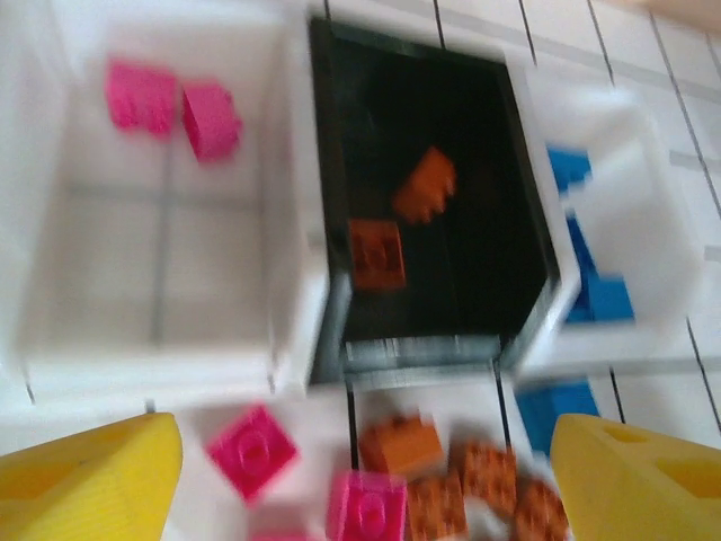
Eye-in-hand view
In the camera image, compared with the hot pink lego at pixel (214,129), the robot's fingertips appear lower.
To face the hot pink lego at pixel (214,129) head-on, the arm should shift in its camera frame up.
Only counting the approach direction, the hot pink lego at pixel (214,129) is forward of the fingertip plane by 0.171 m.
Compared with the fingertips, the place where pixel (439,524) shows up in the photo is lower.
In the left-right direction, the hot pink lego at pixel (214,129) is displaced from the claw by 0.077 m left.
